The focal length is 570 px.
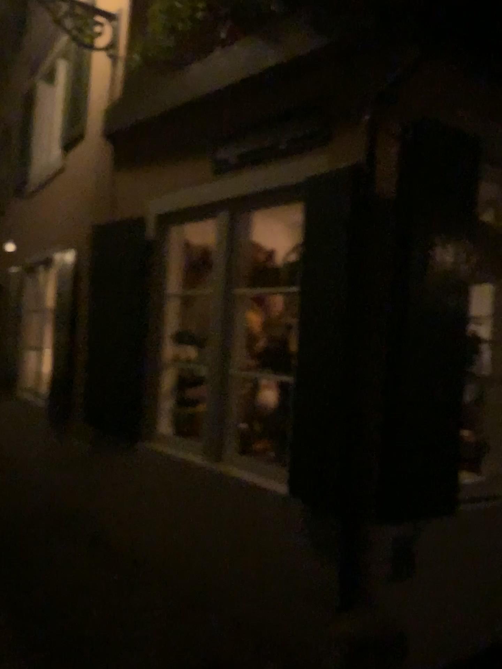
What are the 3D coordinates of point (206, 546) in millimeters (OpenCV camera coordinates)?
(-247, 1247, 3236)

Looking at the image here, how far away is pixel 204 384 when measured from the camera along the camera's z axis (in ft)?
11.5

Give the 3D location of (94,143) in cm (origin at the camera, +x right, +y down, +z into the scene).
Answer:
(-132, -155, 481)

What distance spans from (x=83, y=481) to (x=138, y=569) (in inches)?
43.6

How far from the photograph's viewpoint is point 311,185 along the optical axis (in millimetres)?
2764

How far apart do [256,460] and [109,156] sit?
269cm

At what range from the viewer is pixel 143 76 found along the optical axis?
4008mm

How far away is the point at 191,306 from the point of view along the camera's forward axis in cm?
420

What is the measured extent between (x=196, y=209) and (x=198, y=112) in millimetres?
589

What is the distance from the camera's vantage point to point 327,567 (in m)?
2.59

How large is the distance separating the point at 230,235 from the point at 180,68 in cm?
114

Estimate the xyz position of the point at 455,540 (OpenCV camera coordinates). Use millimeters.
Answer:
(961, 1003, 2666)

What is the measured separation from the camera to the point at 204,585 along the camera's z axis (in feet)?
10.6

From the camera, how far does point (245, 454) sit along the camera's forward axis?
11.1ft

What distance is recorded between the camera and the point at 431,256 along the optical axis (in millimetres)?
2361

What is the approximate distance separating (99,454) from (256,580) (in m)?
1.86

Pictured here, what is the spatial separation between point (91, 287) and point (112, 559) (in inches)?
77.3

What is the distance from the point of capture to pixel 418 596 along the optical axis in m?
2.52
